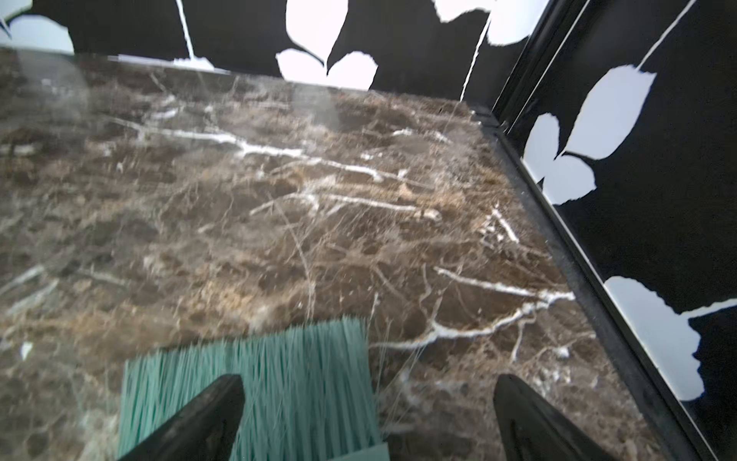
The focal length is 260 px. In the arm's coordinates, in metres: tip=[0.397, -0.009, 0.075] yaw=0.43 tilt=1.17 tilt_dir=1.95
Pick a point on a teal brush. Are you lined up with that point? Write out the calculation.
Teal brush: at (303, 368)
Spot straight below the gripper: (353, 413)
Offset right in the picture: about -0.030 m
Offset up in the picture: about 0.020 m
Picture right, in the arm's axes = (cos(yaw), sin(yaw)) = (cos(0.43), sin(0.43)) = (0.909, 0.417)
Picture up, in the arm's axes = (-sin(yaw), cos(yaw)) = (-0.417, 0.909)
Move = offset right * picture right + offset up * picture up = -0.030 * (0.909, 0.417) + 0.020 * (-0.417, 0.909) = (-0.036, 0.006) m
Target = tip + move = (0.397, -0.009) + (-0.036, 0.006) = (0.361, -0.003) m
Distance to move = sqrt((-0.036)^2 + 0.006^2) = 0.036 m
Lined up (within 0.02 m)? 0.036 >= 0.02, so no
